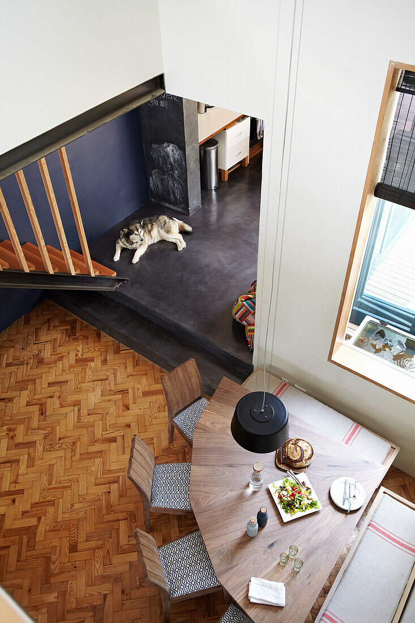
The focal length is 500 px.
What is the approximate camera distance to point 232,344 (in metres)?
5.23

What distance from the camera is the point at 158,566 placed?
3.32 metres

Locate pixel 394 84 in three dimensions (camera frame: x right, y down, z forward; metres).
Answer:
(1.05, -1.27, 2.83)

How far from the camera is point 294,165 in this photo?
342 centimetres

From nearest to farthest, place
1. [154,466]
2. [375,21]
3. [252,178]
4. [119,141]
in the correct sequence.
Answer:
1. [375,21]
2. [154,466]
3. [119,141]
4. [252,178]

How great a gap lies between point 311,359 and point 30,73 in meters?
3.02

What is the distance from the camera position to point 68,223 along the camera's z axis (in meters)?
6.20

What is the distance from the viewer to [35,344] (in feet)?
18.8

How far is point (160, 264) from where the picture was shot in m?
6.13

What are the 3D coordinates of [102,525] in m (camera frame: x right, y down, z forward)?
(-0.87, 1.78, 4.20)

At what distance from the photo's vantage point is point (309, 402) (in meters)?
4.43

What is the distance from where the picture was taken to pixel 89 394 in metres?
5.20

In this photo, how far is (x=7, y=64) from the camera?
280 cm

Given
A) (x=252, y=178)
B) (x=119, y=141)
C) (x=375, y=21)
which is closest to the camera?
(x=375, y=21)

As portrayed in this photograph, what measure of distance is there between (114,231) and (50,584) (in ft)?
13.9

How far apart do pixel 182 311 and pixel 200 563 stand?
2.73 metres

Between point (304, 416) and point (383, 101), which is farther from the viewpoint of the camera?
point (304, 416)

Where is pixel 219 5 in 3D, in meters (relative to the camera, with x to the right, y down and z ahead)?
(0.07, -1.91, 3.16)

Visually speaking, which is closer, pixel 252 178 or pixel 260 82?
pixel 260 82

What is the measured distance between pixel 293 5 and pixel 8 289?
14.0 ft

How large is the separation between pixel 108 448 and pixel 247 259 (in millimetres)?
2748

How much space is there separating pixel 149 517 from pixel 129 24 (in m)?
3.57

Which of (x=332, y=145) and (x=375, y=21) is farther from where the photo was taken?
(x=332, y=145)
